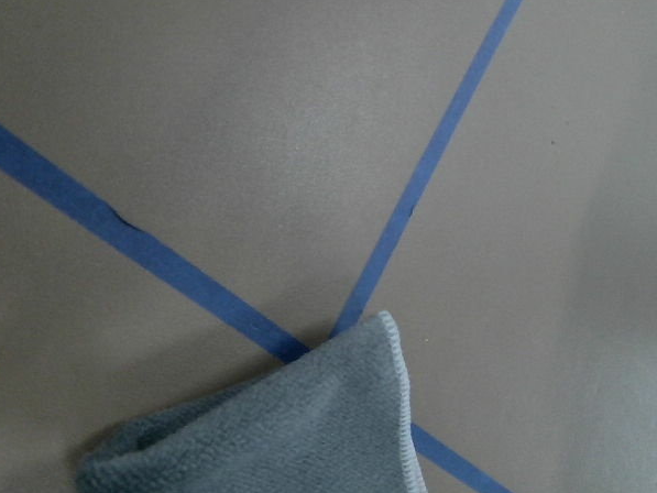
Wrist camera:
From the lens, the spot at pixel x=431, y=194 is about 24 centimetres away.
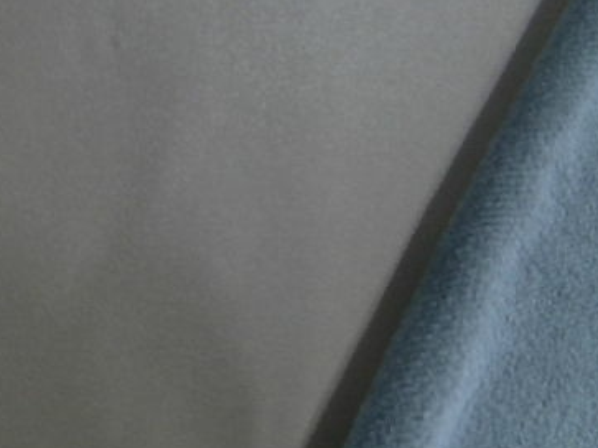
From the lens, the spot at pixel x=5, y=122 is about 14 centimetres away.
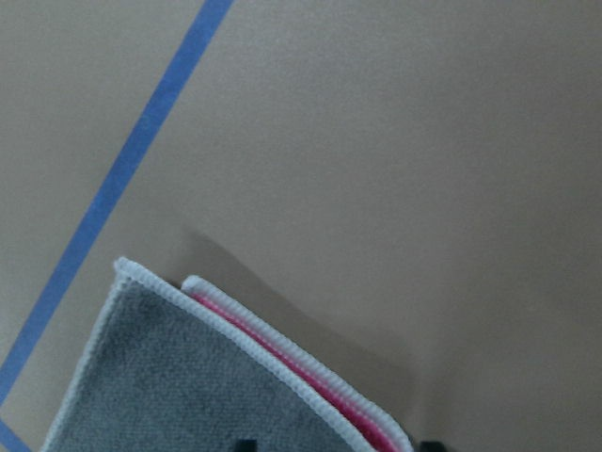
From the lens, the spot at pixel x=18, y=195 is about 20 centimetres away.
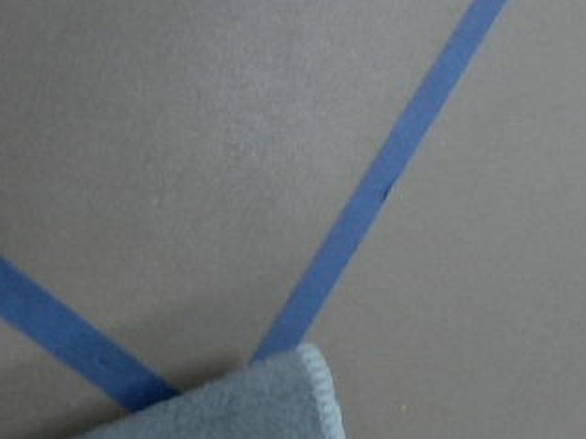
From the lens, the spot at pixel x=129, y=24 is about 19 centimetres away.
